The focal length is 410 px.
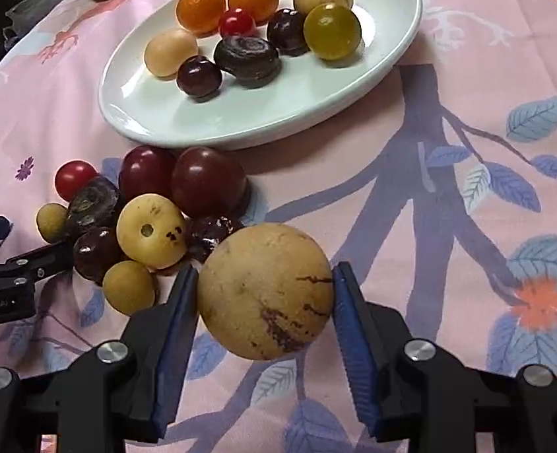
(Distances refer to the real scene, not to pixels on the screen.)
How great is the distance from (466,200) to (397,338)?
12.2cm

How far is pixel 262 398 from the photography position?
0.537ft

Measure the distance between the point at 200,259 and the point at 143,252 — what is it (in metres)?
0.029

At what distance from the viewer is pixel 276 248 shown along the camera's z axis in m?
0.114

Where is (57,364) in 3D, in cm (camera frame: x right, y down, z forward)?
(-12.2, 8.2, 19.5)

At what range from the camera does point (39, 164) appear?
1.039 feet

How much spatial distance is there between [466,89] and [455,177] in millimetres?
69

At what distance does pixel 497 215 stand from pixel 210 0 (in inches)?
11.35

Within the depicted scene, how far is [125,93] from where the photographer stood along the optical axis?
0.976 ft

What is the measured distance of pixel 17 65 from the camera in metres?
0.493

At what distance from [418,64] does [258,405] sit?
223 millimetres

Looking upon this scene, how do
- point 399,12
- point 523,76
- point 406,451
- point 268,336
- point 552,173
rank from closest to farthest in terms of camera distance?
point 268,336, point 406,451, point 552,173, point 523,76, point 399,12

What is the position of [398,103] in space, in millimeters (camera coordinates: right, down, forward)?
(73, -72, 228)

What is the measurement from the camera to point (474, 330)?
149 millimetres

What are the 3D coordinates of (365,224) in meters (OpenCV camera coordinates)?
(0.043, 0.000, 0.195)

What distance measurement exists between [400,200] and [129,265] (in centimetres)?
14.0

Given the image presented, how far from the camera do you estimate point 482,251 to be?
16.6 cm

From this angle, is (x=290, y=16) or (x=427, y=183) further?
(x=290, y=16)

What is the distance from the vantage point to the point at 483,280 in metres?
0.159

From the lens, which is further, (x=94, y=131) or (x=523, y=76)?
(x=94, y=131)

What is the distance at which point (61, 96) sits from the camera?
1.235 ft

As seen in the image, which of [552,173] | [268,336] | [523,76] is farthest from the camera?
[523,76]

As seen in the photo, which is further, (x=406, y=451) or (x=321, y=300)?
(x=406, y=451)
